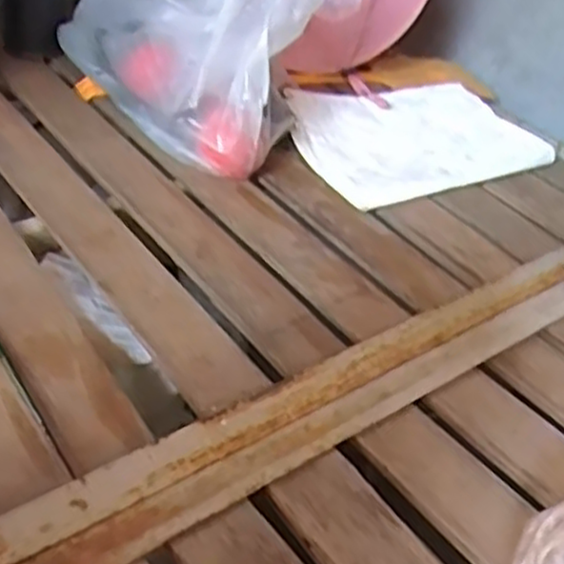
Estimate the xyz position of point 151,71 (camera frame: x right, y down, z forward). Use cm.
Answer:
(-13.5, -21.8, 77.3)

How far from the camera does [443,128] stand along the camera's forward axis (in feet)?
2.956

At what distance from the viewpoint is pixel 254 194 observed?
0.762 metres

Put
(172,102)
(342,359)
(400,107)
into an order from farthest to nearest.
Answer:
(400,107) → (172,102) → (342,359)

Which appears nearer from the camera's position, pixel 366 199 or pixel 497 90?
pixel 366 199

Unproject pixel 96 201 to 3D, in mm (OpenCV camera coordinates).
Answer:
(-173, -75, 699)

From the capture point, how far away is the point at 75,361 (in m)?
0.553

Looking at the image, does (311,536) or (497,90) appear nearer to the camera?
(311,536)

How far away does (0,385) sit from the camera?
0.529m

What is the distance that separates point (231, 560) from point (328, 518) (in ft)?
0.224

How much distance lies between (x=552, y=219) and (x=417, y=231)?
169 mm

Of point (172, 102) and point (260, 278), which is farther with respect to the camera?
point (172, 102)

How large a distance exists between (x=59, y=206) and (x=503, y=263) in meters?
0.422

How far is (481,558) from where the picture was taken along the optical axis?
1.527 feet

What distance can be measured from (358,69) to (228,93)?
0.333 meters

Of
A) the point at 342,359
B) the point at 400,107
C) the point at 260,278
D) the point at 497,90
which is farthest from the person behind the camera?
the point at 497,90

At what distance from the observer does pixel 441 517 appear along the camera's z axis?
19.06 inches

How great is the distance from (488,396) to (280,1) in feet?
1.393

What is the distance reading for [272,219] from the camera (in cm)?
73.2

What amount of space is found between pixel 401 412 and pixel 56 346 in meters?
0.260

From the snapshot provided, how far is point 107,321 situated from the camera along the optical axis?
622 mm

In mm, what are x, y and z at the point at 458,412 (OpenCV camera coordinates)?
(129, 95, 555)

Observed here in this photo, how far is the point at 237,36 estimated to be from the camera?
73.2 centimetres
